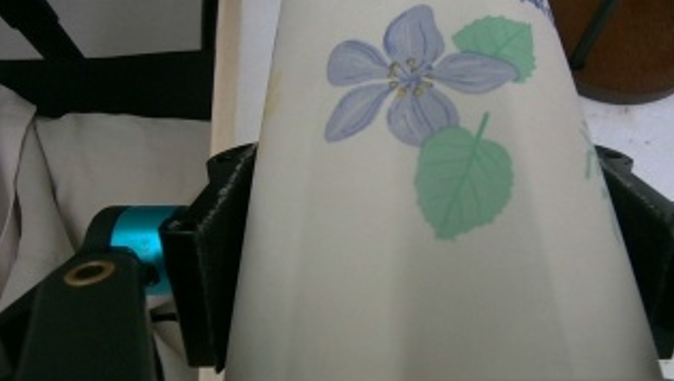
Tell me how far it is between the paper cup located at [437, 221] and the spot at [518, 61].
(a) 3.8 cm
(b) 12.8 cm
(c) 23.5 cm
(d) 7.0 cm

(a)

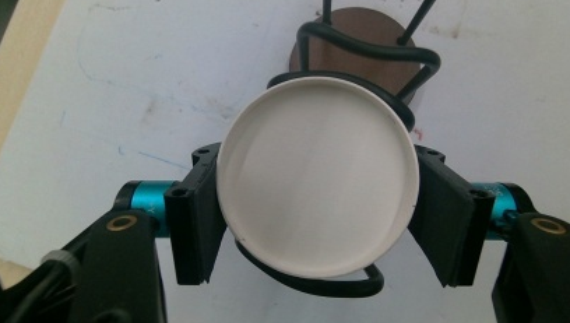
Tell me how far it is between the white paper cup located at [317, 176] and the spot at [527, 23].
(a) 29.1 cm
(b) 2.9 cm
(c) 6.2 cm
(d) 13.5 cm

(a)

